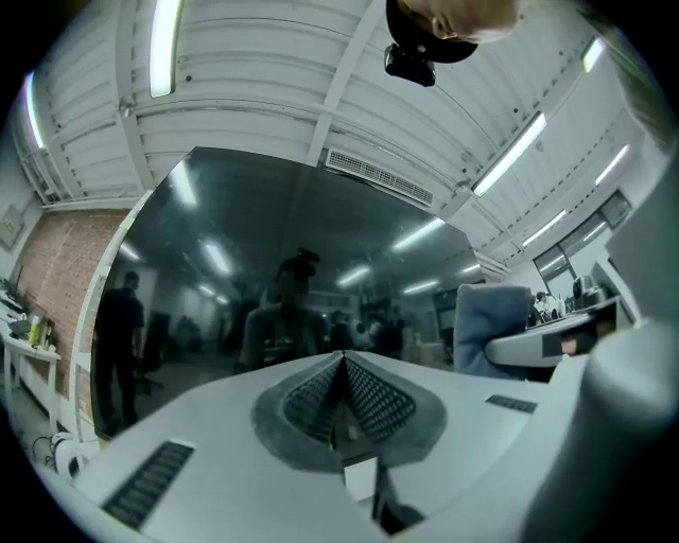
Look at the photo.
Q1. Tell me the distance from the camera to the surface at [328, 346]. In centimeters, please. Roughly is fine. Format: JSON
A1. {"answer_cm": 24}

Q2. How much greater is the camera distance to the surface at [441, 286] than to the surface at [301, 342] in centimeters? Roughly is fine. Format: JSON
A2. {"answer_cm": 20}

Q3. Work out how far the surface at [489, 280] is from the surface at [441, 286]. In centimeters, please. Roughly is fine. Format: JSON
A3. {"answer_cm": 459}

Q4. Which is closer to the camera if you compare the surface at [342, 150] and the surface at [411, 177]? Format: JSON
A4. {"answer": "surface at [342, 150]"}

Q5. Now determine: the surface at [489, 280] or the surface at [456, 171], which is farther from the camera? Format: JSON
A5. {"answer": "surface at [489, 280]"}

